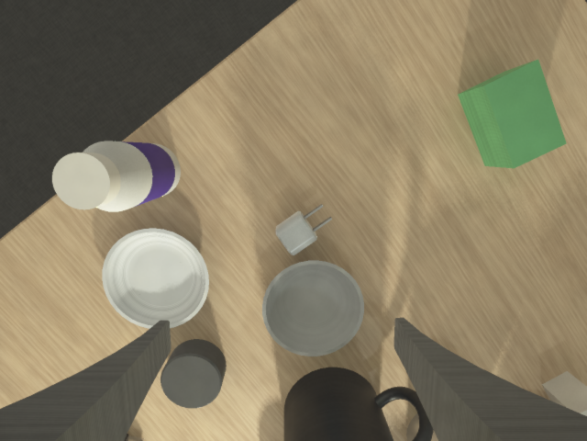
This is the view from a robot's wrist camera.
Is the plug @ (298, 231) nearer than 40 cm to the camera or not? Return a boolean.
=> True
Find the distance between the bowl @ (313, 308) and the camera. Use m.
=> 0.32 m.
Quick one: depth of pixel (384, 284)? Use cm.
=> 32 cm.
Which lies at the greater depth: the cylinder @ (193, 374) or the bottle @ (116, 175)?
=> The cylinder.
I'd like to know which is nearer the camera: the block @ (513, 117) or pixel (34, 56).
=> The block @ (513, 117).
